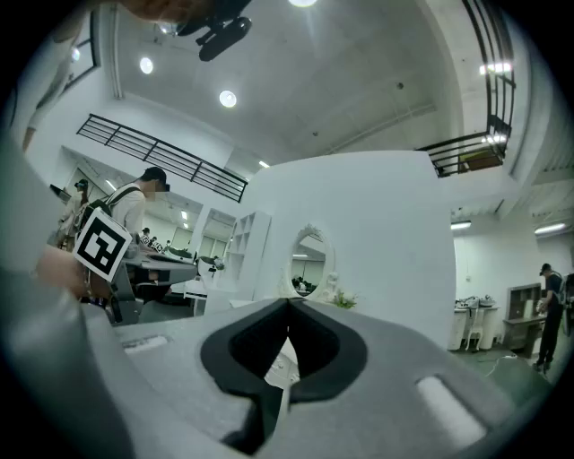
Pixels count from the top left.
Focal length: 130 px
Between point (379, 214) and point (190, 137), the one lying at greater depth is point (190, 137).
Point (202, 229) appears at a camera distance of 3.1 meters.
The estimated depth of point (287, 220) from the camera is 1.7 meters.
